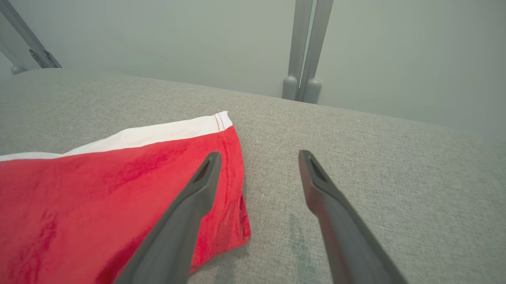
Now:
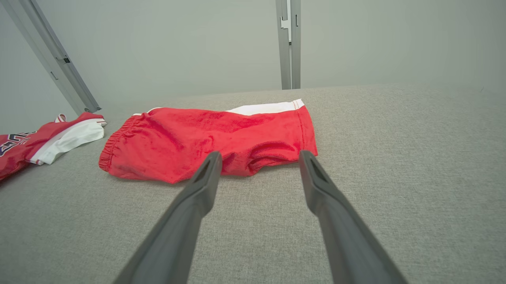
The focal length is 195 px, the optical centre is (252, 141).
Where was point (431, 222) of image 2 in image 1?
out of view
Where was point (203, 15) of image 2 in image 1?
out of view
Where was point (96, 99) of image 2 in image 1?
[40, 40]
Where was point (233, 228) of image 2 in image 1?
out of view
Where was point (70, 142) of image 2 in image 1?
out of view
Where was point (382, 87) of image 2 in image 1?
[461, 159]
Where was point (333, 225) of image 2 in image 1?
on the gripper
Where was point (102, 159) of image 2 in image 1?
out of view
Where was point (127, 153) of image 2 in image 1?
out of view
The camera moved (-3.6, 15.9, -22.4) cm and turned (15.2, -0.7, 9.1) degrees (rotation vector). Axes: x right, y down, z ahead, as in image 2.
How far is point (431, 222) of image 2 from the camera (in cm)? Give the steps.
In image 1: out of view, so can't triangulate
Depth ≈ 18.1 cm
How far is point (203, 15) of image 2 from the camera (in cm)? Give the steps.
In image 1: out of view, so can't triangulate
Depth ≈ 69.3 cm
